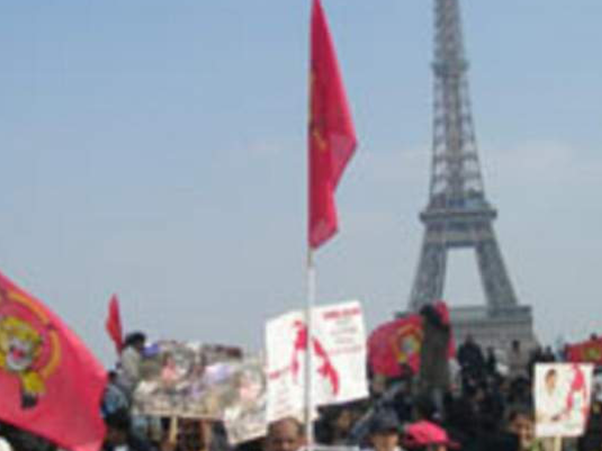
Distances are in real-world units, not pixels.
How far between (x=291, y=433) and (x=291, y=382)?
1.23ft

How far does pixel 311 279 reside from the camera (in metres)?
7.28

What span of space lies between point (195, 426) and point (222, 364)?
0.59 metres

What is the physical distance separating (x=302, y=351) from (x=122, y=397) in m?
5.22

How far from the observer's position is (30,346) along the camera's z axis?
23.8 ft

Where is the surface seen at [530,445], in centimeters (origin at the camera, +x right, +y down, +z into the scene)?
(155, 149, 922)

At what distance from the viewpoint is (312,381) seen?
7.39 metres

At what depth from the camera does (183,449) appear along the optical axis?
8.57m

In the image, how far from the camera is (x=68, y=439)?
715 cm

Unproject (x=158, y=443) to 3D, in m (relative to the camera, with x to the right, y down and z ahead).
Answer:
(-1.00, 1.53, 9.73)

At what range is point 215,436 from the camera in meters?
11.7

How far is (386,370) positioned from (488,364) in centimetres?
544

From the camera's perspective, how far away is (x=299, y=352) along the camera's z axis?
24.7 feet

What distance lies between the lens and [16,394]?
23.7 feet

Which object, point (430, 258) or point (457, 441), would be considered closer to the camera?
point (457, 441)

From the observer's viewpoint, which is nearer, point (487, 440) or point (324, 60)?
point (487, 440)

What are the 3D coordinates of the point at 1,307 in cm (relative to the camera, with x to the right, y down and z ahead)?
(-156, 43, 729)

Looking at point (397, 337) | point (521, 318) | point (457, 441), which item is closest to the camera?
point (457, 441)

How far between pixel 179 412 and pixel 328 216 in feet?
6.58

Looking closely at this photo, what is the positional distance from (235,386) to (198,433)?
0.50m

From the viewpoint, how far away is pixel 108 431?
31.7 ft

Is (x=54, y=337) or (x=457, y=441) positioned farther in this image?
(x=457, y=441)

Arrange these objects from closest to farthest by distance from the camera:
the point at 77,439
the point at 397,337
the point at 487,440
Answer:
the point at 487,440 → the point at 77,439 → the point at 397,337
